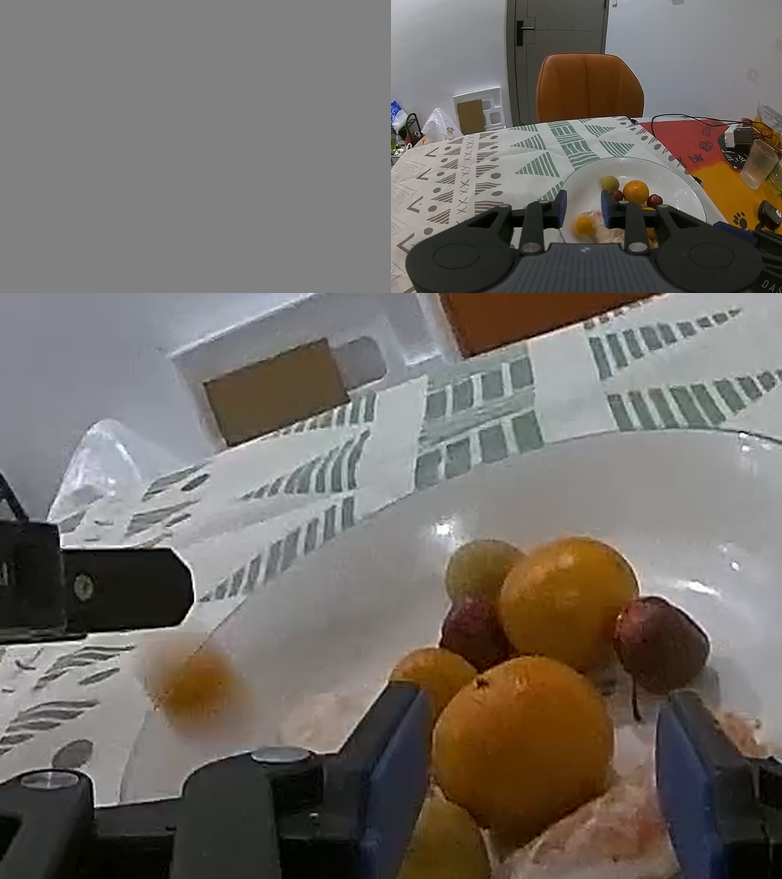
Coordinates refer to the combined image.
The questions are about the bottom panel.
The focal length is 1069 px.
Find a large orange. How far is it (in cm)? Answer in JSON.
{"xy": [524, 748], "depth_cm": 22.9}
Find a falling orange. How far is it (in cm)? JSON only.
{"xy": [195, 687], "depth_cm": 29.1}
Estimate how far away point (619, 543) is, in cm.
31.6
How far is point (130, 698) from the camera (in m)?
0.362
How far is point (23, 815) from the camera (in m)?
0.079
